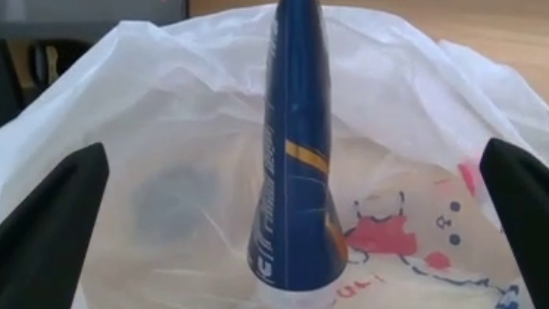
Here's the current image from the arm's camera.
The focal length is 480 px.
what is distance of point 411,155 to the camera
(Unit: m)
approximately 0.33 metres
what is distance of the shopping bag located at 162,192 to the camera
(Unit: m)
approximately 0.32 metres
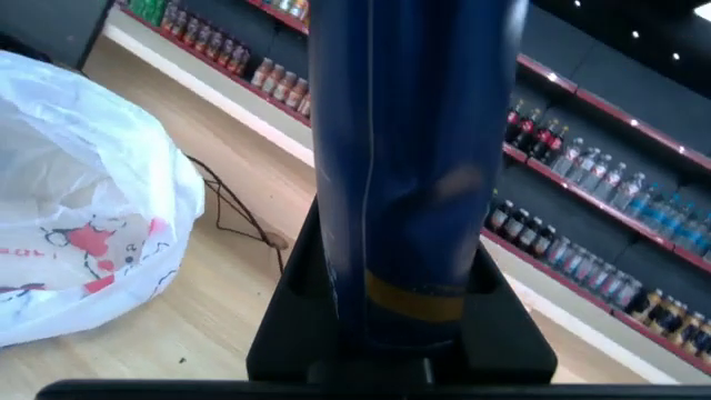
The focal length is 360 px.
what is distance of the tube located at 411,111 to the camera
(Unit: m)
approximately 0.05 metres
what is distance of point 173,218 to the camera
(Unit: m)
approximately 0.37 metres
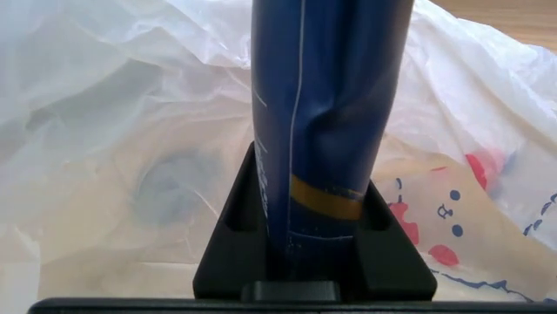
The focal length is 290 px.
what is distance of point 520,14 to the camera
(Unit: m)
approximately 0.31 metres
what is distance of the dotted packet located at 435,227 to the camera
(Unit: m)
approximately 0.19 metres
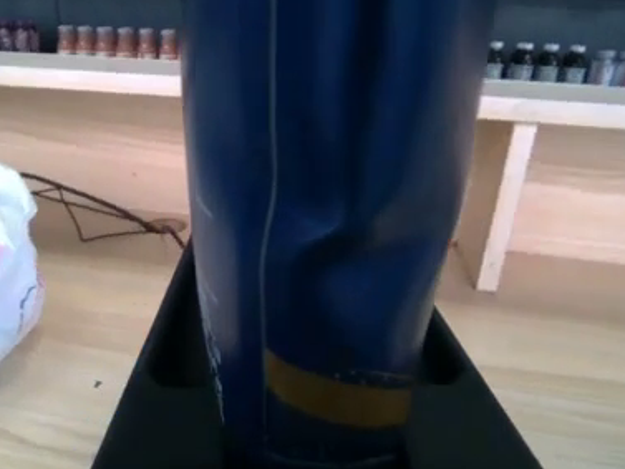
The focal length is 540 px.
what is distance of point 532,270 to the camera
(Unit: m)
approximately 0.58 metres
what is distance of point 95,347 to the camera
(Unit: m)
approximately 0.39 metres
